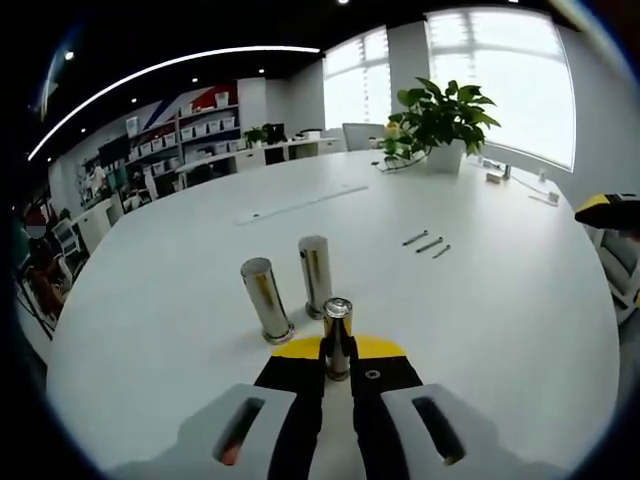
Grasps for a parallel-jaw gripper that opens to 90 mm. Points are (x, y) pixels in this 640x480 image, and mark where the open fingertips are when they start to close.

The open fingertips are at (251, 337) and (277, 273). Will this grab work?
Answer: Yes

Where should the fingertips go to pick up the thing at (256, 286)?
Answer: [[238, 311], [295, 291]]

